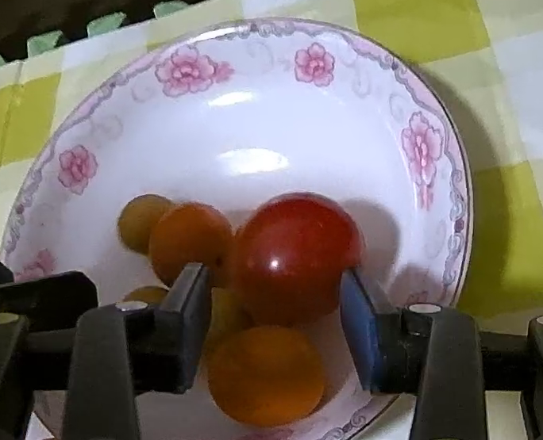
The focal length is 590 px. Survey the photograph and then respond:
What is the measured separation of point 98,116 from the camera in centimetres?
25.1

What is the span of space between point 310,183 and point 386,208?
0.033 metres

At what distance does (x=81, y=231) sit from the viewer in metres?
0.245

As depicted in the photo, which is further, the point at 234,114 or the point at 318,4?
the point at 318,4

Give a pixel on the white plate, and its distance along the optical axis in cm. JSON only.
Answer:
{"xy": [268, 100], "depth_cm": 24.4}

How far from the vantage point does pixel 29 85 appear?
321 mm

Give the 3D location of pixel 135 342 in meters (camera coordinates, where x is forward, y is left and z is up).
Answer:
(0.102, 0.024, -0.022)

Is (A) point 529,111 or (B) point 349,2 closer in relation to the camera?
(A) point 529,111

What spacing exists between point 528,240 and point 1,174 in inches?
10.22

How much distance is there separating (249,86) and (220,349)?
0.119 metres

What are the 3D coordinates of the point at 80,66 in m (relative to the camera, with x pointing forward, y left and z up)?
(0.313, 0.108, 0.085)

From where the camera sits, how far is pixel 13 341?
0.084 metres

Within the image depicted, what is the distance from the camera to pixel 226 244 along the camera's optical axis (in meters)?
0.206

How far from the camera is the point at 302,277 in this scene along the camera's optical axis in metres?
0.172

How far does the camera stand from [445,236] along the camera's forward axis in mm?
174

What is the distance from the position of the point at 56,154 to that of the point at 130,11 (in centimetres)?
12.0

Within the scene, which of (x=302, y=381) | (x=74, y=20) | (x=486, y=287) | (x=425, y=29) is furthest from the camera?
(x=74, y=20)

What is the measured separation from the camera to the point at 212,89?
253 mm
